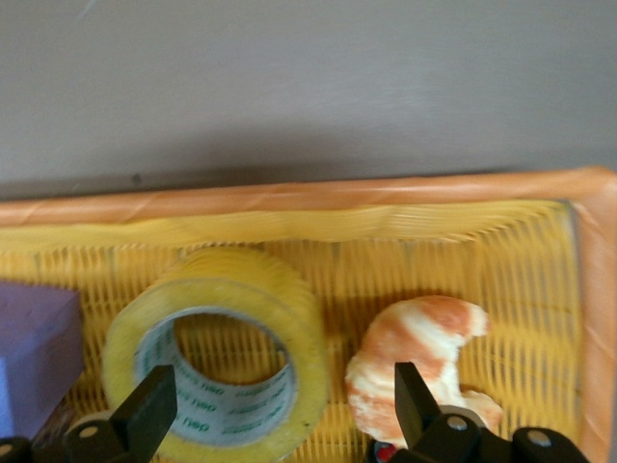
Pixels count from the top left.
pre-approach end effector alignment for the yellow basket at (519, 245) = 115 mm to the right and 51 mm up
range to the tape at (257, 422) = 208 mm
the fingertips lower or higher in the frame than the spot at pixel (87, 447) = higher
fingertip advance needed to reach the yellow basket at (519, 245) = 26 mm
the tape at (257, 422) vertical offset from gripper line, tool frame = 51 mm down
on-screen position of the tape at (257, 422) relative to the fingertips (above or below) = below
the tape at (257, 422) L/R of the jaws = left
